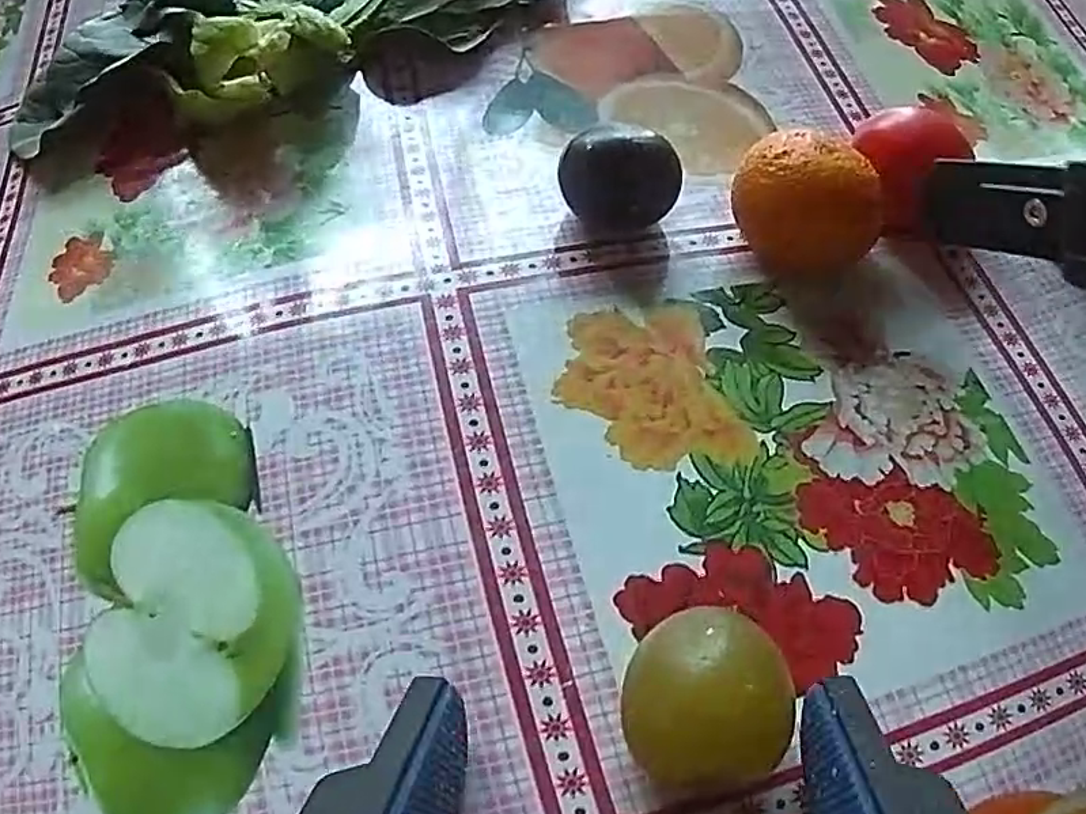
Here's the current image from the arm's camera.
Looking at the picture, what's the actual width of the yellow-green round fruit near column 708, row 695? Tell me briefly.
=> About 25 mm, judging by the image.
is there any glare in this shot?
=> yes, there's a bright shiny reflection on the tablecloth toward the upper left.
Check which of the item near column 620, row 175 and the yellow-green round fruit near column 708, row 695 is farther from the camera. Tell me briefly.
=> The item near column 620, row 175 is the farther one.
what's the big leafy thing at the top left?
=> it looks like a leafy green vegetable, with dark outer leaves and a paler center.
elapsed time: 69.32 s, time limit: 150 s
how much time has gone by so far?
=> 69.32 s
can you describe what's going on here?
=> a gripper is reaching over a table covered with a patterned, flowery cloth, with a round yellowish-green item near its jaws. other produce is spread around, including some leafy greens and a few round fruits or vegetables in different colors.
